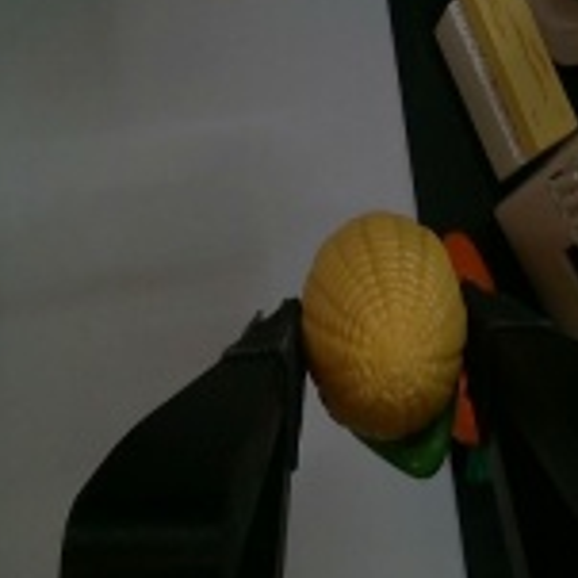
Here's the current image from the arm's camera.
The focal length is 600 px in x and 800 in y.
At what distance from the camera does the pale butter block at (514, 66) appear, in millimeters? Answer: Roughly 259 millimeters from the viewpoint.
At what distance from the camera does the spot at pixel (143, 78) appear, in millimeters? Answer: Roughly 258 millimeters from the viewpoint.
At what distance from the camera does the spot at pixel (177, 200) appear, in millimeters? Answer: Roughly 252 millimeters from the viewpoint.
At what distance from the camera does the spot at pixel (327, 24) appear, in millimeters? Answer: Roughly 275 millimeters from the viewpoint.
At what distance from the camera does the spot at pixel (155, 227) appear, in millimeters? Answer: Roughly 249 millimeters from the viewpoint.
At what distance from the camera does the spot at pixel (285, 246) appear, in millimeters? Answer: Roughly 254 millimeters from the viewpoint.
